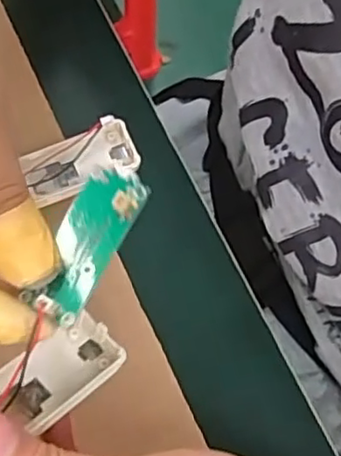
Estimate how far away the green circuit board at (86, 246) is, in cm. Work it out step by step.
Edges: (130, 170), (46, 314)
Physical size ~ 4.9 cm
Size in the image = sqrt((130 - 46)**2 + (314 - 170)**2) = 167 px
Focal length ~ 630 px
Depth = focal length * physical size / size in the image = 630 * 4.9 / 167 = 18.5 cm
